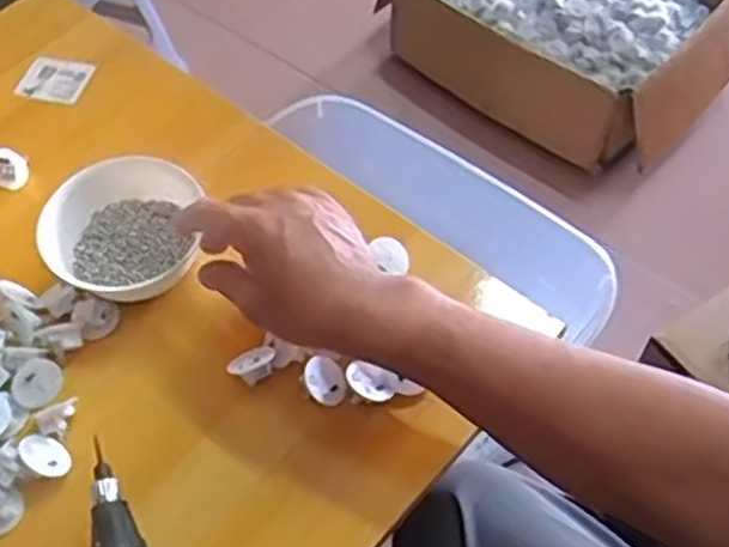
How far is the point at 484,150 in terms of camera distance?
1301 millimetres

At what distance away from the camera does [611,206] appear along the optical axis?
4.101 ft

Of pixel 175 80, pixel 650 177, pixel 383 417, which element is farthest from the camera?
pixel 650 177

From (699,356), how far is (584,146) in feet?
1.688

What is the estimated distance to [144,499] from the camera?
0.528 metres

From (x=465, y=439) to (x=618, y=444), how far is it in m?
0.129

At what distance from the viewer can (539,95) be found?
1210 mm

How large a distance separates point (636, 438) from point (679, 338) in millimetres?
397

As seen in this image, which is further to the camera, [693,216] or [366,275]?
[693,216]

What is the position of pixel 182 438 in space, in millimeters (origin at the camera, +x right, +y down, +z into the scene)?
(-118, 107, 542)

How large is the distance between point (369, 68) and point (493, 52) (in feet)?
0.791

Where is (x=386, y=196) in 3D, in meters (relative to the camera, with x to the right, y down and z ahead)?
(0.026, -0.095, 1.052)

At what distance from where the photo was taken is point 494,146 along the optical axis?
129.2 centimetres

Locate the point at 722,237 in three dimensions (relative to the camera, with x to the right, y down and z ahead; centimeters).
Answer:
(54.5, -5.4, 130.9)

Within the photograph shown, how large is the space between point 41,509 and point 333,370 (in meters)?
0.202

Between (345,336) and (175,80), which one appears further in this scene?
(175,80)

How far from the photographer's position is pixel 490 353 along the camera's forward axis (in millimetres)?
450

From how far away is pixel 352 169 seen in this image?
1.055m

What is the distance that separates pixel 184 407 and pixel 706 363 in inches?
18.14

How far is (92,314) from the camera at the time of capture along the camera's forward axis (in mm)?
581

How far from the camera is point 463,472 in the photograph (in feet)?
1.982

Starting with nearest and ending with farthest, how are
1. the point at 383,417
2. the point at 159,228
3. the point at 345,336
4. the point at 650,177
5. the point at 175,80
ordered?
the point at 345,336 < the point at 383,417 < the point at 159,228 < the point at 175,80 < the point at 650,177

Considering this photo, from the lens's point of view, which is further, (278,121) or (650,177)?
(650,177)
